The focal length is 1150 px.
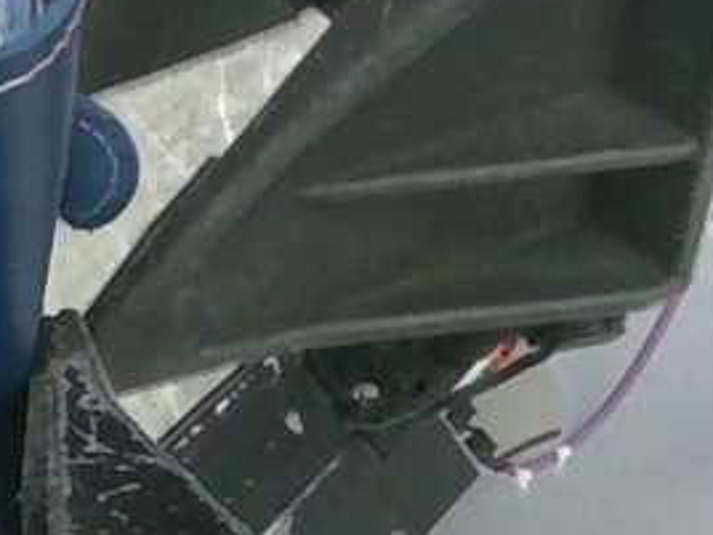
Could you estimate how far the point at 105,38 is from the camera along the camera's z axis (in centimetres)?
19.5

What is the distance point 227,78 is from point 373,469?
0.23 metres

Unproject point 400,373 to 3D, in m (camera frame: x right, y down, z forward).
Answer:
(0.019, 0.055, 0.629)

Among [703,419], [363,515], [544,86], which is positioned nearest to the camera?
[544,86]

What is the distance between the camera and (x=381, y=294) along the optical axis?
0.521ft

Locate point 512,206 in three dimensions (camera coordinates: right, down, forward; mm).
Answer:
(20, -8, 164)

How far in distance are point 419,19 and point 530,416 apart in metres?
0.59

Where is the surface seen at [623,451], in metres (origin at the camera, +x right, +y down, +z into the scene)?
(0.150, 0.106, 0.748)

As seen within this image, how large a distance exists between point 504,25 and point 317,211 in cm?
3.1

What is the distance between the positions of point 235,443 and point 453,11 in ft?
1.53

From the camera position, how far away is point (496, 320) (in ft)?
0.54

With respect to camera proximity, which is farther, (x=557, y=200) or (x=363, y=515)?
(x=363, y=515)

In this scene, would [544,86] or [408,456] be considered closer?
[544,86]

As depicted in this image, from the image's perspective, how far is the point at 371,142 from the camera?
0.471 ft

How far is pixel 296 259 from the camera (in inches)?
5.86

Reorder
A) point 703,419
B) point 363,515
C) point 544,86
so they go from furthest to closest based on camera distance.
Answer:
point 703,419
point 363,515
point 544,86

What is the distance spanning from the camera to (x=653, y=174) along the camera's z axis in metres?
0.16

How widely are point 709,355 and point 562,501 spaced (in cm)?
18.3

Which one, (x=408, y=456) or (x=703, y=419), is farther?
(x=703, y=419)

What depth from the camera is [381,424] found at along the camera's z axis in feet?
2.06

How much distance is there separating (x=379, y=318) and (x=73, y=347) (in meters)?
0.05

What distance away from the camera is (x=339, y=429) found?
62.0 centimetres

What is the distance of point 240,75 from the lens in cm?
66.4
